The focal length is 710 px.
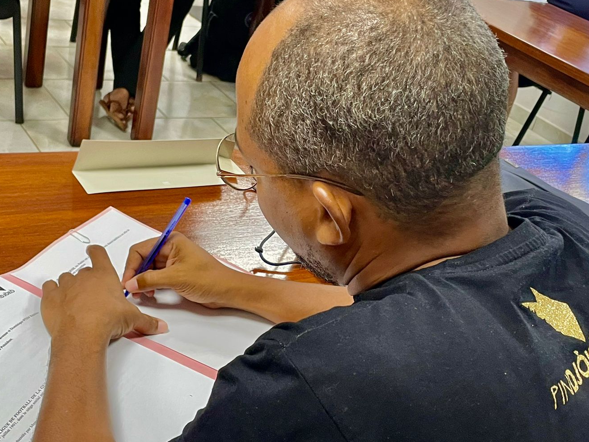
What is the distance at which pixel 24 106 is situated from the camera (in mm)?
3059

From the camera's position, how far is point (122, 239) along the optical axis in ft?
3.36

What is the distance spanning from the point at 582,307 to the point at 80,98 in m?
2.22

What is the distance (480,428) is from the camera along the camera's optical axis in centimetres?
56

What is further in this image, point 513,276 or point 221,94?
point 221,94

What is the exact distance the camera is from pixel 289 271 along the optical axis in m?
1.09

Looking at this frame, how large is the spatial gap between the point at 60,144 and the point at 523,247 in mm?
2420

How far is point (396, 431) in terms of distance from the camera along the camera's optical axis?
1.77ft

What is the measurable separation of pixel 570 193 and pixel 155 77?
1647 millimetres

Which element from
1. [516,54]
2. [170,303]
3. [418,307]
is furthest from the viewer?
[516,54]

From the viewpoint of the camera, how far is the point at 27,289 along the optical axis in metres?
0.89

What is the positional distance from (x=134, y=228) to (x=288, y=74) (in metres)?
0.50

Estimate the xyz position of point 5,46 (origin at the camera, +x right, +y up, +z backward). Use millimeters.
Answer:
(-1509, 911, -3655)

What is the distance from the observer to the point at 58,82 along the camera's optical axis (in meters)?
3.36

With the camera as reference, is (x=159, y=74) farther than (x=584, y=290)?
Yes

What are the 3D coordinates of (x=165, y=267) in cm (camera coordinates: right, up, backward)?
(-18, -6, -97)

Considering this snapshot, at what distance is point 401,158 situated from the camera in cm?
61

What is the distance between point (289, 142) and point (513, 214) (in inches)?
12.2

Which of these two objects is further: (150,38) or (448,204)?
(150,38)

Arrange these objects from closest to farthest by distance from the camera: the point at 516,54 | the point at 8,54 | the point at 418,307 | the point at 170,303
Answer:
1. the point at 418,307
2. the point at 170,303
3. the point at 516,54
4. the point at 8,54

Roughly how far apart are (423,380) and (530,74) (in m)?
2.02

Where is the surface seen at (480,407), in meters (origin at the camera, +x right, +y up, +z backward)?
(0.15, -0.15, -0.56)

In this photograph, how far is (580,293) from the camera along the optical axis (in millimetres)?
685
